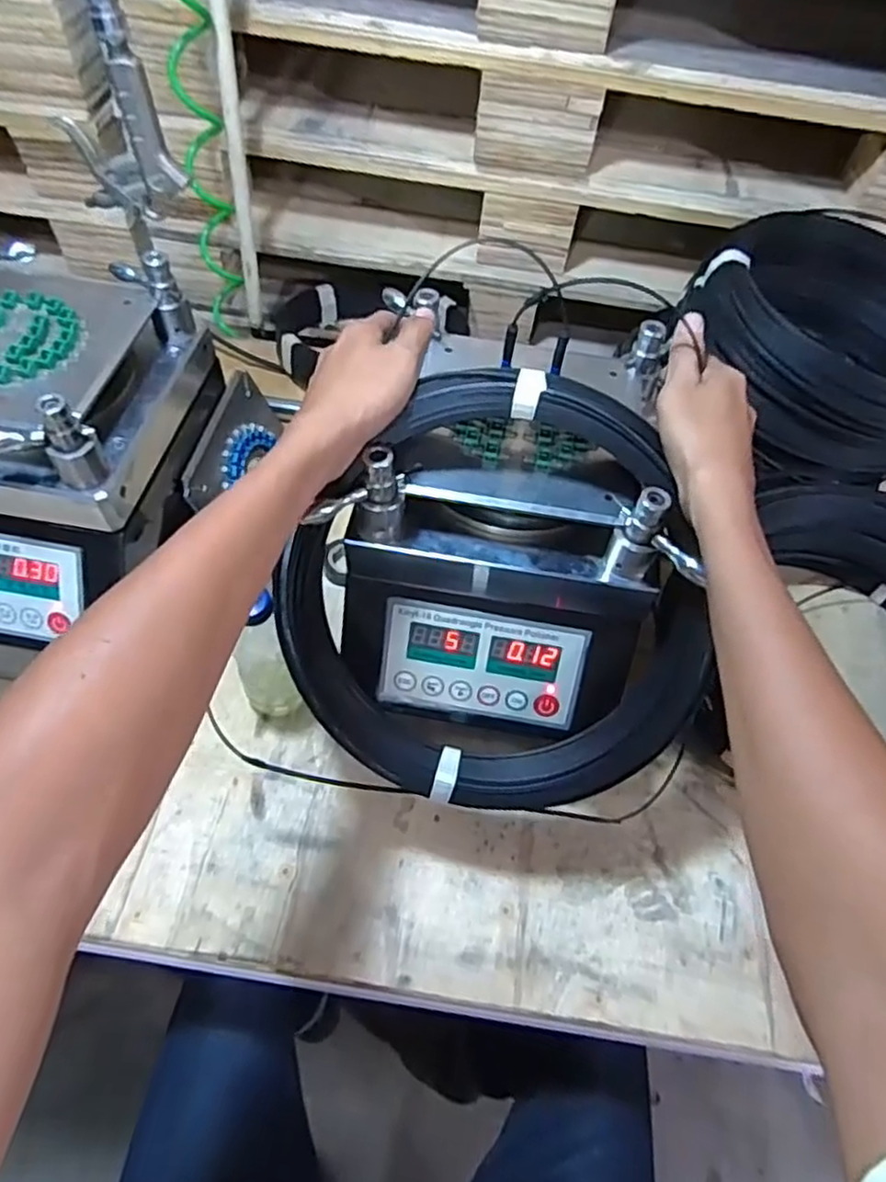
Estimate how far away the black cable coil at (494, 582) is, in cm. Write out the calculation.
Opposite edges: (500, 366), (497, 811)
Real span ≈ 31.3 cm
Apparent span = sqrt((500 - 497)^2 + (811 - 366)^2) = 445 px
Focal length ≈ 690 px
Distance from the camera = focal length * real span / apparent span = 690 * 31.3 / 445 = 48.5 cm
